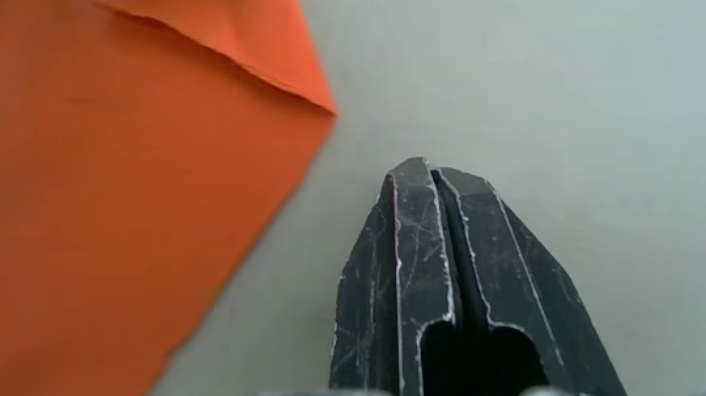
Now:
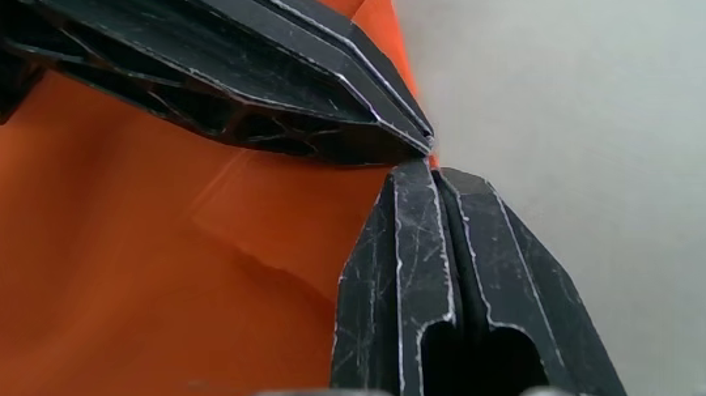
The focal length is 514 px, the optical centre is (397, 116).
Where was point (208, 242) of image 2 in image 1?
[93, 20]
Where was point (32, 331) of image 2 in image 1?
out of view
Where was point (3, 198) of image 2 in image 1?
out of view
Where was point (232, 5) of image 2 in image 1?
out of view
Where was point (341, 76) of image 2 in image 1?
out of view
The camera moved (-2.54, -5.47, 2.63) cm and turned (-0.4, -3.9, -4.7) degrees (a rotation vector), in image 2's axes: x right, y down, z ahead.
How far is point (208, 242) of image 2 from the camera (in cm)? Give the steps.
Same point in image 1: (93, 20)
Lens distortion: small
With the camera's turn undone = (93, 20) rotated by (0.4, 3.9, 4.7) degrees = (147, -3)
Parallax in y = -3 - 242 = -245 px
Pixels from centre = -3 - 116 = -119 px
Depth = (focal length * move down - pixels from centre * move ahead) / parallax = (514 * (-5.47) - (-119) * 2.63) / (-245) = (-2811.58 - (-312.97)) / (-245) = -2498.61 / (-245) = 10.2 cm
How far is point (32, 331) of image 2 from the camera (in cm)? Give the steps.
Same point in image 1: out of view, so can't triangulate
Depth: about 9.7 cm
